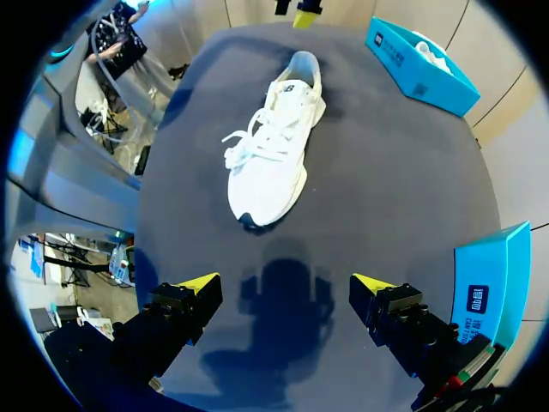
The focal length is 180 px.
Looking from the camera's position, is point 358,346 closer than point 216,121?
Yes

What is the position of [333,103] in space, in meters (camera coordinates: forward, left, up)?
(0.325, -0.099, 0.228)

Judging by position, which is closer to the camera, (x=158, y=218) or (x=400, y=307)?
(x=400, y=307)

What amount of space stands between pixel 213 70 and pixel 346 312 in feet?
2.14

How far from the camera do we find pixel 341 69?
14.27 inches

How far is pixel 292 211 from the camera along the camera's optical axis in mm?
270

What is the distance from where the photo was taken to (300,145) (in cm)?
23.9

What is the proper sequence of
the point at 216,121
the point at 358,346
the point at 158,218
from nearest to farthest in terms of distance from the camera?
the point at 358,346, the point at 158,218, the point at 216,121

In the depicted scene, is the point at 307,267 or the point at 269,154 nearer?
the point at 269,154

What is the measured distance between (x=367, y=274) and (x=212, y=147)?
34.4 cm

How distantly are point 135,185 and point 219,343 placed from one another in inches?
27.03

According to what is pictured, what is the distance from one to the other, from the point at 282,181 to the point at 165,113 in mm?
389

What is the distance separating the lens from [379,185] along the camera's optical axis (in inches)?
10.99

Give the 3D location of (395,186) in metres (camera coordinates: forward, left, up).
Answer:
(0.278, -0.193, 0.044)

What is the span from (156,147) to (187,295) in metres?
0.39

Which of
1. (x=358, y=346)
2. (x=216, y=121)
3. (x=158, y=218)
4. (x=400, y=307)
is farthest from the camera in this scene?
(x=216, y=121)

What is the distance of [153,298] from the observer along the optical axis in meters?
0.06

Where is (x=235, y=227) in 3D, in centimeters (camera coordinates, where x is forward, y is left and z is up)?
(26.6, 7.8, -2.4)

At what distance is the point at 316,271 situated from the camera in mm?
249

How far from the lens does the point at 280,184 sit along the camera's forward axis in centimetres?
22.9

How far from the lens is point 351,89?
1.110ft

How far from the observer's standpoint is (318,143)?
299 millimetres

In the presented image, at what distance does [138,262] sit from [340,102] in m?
0.53
